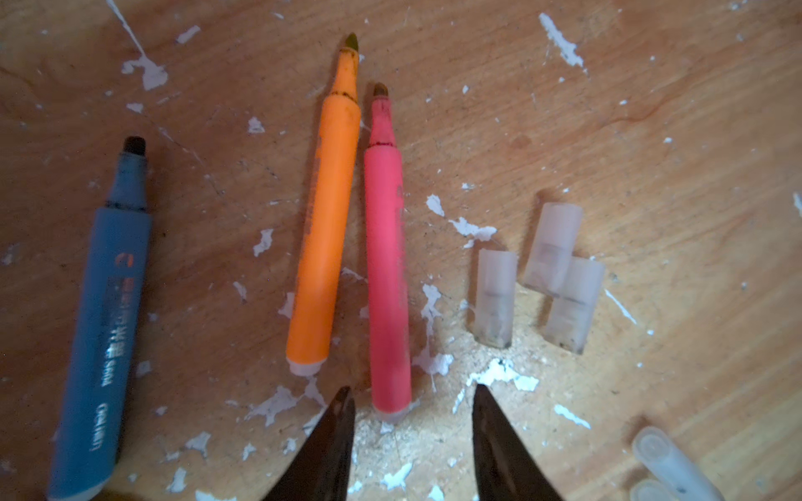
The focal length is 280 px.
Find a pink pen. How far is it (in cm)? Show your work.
Location: (387, 278)
Opposite edges: (366, 252), (404, 250)
Apparent size = sqrt((404 - 366)^2 + (252 - 250)^2) = 38 px
True size: about 1.5 cm
Depth = focal length * true size / apparent size = 280 * 1.5 / 38 = 11.1 cm
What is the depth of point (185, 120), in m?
0.113
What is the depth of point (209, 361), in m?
0.113
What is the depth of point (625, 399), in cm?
12.8
